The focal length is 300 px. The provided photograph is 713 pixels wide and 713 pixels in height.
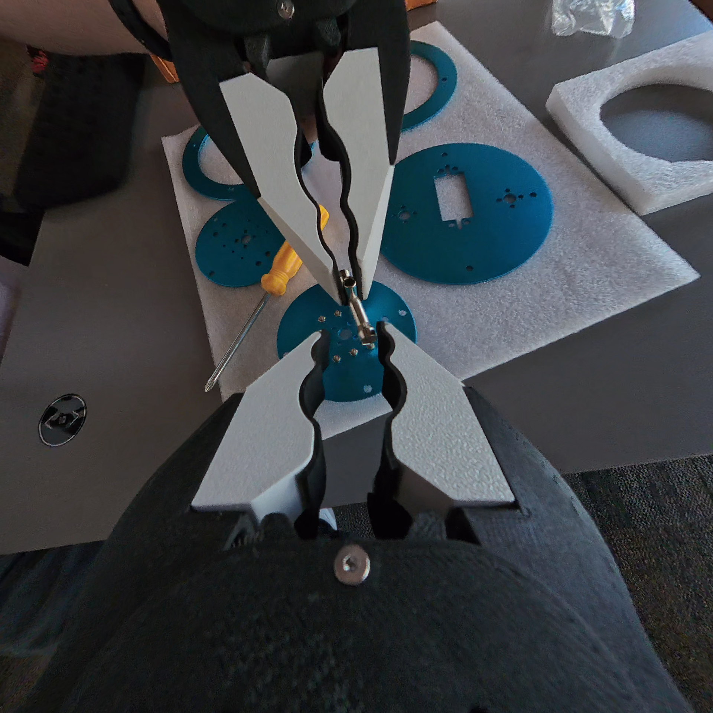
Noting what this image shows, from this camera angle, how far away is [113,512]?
17.6 centimetres

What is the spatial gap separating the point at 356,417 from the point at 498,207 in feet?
0.547

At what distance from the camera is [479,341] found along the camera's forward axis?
17.4 cm

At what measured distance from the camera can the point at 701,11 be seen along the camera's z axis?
24.0 cm

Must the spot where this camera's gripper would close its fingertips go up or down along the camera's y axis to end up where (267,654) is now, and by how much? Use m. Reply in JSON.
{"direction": "down", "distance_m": 0.054}

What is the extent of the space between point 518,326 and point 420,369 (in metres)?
0.102

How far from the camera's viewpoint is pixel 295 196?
0.441 ft

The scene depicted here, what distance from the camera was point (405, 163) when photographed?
22.5 centimetres

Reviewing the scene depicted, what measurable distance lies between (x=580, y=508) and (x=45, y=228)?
41.5 centimetres

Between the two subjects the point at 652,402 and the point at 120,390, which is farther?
the point at 120,390

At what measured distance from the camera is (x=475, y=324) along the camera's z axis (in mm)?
178

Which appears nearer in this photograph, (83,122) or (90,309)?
(90,309)

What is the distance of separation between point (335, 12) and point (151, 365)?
211mm

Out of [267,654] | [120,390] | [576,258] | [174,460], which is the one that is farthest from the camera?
[120,390]

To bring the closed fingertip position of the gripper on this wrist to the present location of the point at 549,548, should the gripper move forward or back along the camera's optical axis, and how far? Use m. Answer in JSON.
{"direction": "back", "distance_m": 0.097}

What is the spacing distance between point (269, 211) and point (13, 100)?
3.006 meters

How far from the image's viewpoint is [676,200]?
0.594ft

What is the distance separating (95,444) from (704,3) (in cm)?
56.4

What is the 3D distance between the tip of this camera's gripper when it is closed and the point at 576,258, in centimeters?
14.5

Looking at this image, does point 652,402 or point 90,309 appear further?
point 90,309

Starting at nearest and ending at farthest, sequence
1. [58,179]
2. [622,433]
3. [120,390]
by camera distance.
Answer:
[622,433] < [120,390] < [58,179]

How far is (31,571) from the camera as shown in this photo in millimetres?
293

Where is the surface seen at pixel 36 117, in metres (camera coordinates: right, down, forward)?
(-0.316, -0.235, 0.295)

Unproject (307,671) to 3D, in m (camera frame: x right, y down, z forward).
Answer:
(-0.006, 0.042, 0.040)

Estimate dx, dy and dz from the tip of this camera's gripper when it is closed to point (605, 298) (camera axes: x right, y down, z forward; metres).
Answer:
(0.144, -0.020, 0.018)

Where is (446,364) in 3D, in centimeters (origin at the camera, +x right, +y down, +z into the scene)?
(5.2, 0.4, 17.3)

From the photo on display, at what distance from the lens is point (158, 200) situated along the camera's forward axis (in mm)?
258
